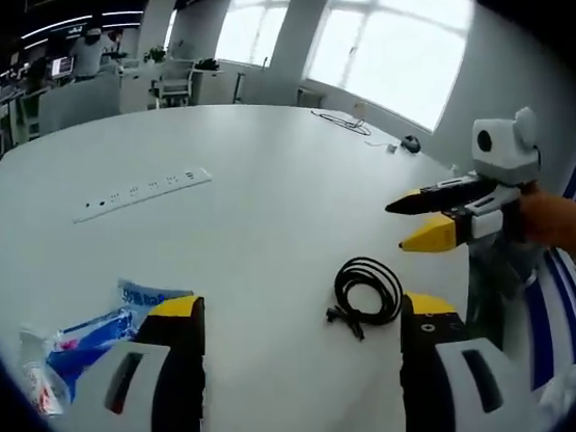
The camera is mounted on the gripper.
Hey, which is nearer the camera, the white round table at (265, 193) or the dark mouse at (412, 143)? Answer: The white round table.
From where this photo was taken, how far away is the white power strip at (144, 193)? Answer: ~13.3 inches.
What's the camera's distance to the surface at (168, 79)? Answer: ~86.9 inches.
Determine the distance from the surface at (306, 97) to the white power strip at (144, 193). Answer: ~86.6 inches.
please estimate depth for the surface at (188, 88) Answer: ~96.1 inches.
How far away from the viewer does the surface at (248, 212) sit? Answer: ~15.0 inches.
